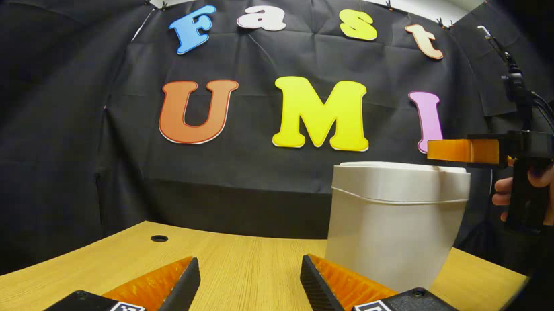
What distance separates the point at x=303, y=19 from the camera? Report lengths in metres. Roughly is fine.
0.79 metres.
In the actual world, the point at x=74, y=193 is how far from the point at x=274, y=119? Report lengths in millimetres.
770 millimetres.
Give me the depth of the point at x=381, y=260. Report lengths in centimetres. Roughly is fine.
21 centimetres.
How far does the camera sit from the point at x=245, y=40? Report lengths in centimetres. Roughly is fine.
75 centimetres.
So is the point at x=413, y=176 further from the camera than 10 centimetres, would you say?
Yep.
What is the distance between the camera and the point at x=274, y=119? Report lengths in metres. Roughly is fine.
0.71 metres.
